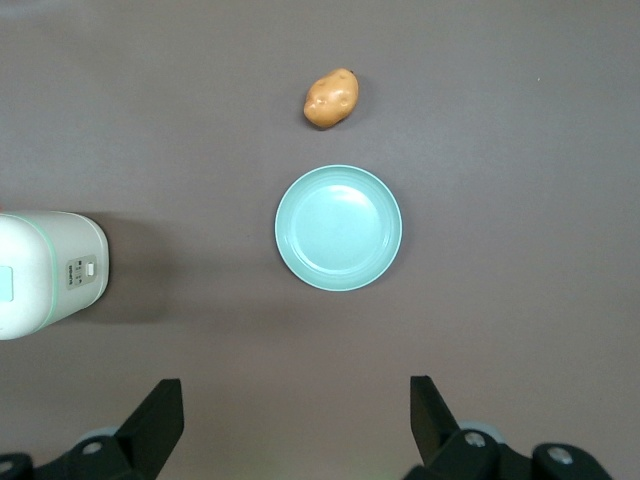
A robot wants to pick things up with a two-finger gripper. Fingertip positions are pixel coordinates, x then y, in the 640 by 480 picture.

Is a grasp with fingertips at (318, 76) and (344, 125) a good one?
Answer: Yes

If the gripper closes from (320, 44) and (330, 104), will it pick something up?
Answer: No

